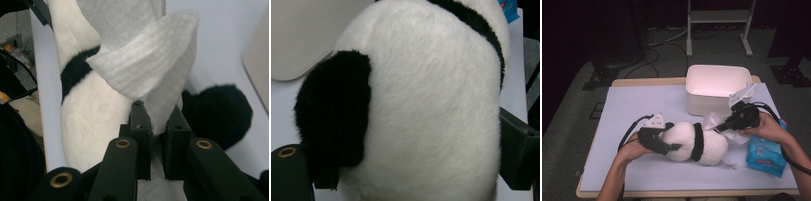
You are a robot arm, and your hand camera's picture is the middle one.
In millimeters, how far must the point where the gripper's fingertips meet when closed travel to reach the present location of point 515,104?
210

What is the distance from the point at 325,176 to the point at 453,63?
6.8cm

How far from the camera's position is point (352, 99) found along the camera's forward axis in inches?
2.36

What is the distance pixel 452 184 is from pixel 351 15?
29.6 cm

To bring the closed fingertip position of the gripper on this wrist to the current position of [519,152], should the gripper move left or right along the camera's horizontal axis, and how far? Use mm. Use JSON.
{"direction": "right", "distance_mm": 40}

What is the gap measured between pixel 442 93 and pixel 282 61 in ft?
0.732

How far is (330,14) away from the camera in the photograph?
24.3 cm

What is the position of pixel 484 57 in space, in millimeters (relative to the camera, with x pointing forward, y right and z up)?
(67, 28, 16)

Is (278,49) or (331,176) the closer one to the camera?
(331,176)

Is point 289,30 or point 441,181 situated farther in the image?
point 289,30

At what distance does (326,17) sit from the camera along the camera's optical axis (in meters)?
0.239

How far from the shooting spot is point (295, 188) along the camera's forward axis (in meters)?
0.050

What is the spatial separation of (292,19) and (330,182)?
0.645ft

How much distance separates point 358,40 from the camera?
66 millimetres

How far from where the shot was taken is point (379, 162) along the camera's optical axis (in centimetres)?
6.3

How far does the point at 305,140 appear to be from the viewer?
6.5 centimetres

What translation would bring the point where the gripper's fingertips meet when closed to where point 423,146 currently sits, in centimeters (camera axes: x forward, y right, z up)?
(-5.2, 0.0, -0.9)

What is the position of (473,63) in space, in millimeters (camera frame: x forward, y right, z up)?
(65, 24, 13)

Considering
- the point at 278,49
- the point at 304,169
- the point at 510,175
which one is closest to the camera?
the point at 304,169

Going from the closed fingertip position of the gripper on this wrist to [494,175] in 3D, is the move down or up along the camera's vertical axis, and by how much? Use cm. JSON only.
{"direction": "down", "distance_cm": 2.1}

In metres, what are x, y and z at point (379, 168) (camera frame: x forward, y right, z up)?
(0.063, -0.009, -0.024)

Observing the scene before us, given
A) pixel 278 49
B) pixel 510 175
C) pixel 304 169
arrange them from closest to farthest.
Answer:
pixel 304 169
pixel 510 175
pixel 278 49

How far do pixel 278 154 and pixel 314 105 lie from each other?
0.085 feet

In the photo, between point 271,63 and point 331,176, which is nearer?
point 331,176

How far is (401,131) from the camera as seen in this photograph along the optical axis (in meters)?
0.060

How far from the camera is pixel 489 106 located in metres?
0.067

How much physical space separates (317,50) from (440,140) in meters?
0.249
